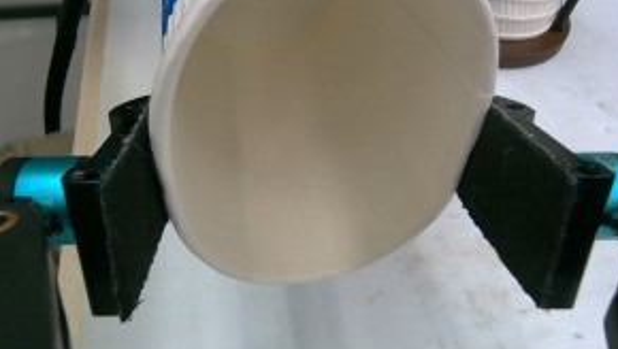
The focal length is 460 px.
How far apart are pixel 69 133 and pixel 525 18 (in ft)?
1.142

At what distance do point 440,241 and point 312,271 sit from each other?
120 millimetres

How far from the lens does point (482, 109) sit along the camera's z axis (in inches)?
4.11

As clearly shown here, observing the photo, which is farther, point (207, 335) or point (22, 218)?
point (207, 335)

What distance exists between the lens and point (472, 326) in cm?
19.7

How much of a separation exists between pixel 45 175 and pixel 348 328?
14.3 cm

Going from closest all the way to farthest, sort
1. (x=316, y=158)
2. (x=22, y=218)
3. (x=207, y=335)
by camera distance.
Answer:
(x=22, y=218), (x=316, y=158), (x=207, y=335)

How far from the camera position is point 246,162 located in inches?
5.24

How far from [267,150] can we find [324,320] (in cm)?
8.9

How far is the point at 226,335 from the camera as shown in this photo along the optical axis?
0.188 m

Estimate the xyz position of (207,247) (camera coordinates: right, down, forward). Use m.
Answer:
(-0.022, 0.016, 0.098)

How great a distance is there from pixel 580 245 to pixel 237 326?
0.466 ft

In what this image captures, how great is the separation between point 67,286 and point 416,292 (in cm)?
15.2

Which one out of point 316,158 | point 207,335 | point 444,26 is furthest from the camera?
point 207,335

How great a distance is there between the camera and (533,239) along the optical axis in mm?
89

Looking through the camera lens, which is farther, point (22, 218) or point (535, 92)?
point (535, 92)

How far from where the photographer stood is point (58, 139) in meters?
0.362

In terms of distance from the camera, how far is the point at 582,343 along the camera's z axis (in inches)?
7.72

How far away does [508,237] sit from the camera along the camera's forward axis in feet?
0.321

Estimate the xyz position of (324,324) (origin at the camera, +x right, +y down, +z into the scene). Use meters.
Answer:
(0.006, 0.061, 0.194)

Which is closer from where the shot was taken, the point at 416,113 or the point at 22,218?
the point at 22,218

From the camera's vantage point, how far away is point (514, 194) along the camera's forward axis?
0.096 m

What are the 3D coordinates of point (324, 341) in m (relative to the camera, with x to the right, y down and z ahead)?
(0.006, 0.067, 0.190)
